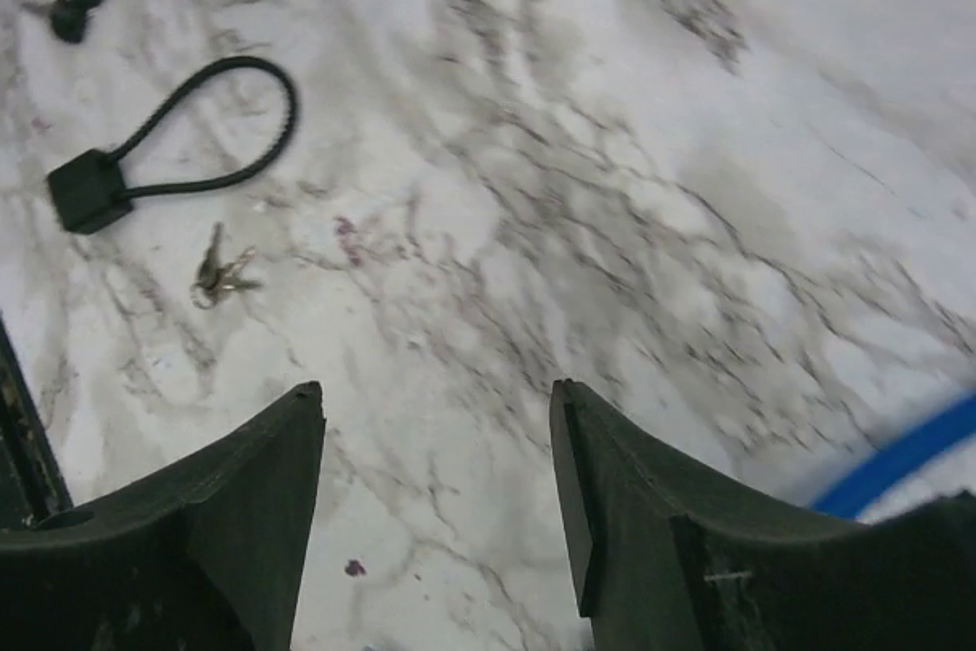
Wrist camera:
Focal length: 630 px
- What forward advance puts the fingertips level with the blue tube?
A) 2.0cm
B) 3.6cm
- A
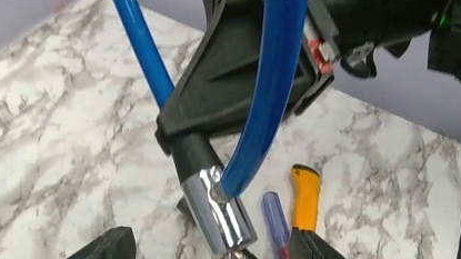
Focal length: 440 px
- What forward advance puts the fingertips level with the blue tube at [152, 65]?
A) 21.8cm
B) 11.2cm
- B
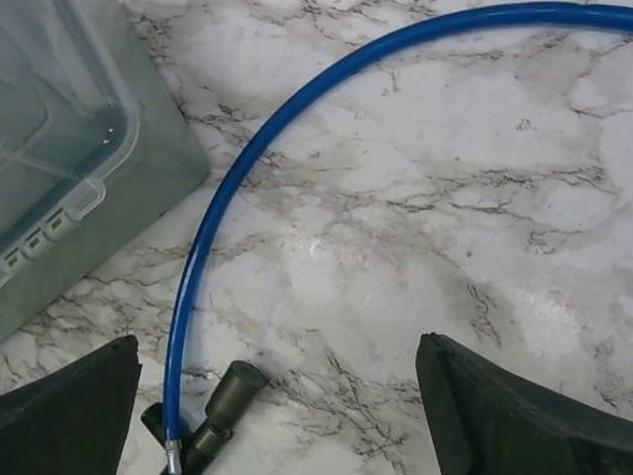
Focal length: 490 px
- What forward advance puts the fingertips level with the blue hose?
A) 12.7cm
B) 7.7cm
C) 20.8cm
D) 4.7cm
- C
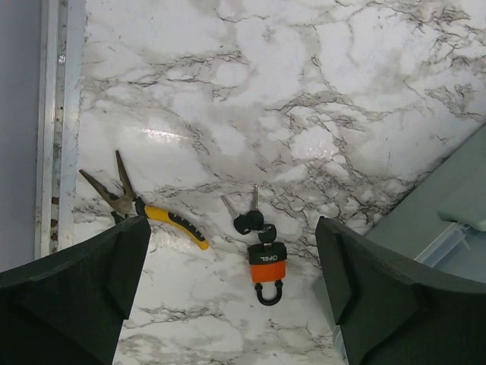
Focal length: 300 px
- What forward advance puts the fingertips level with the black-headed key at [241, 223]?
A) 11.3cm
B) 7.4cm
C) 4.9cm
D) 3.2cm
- A
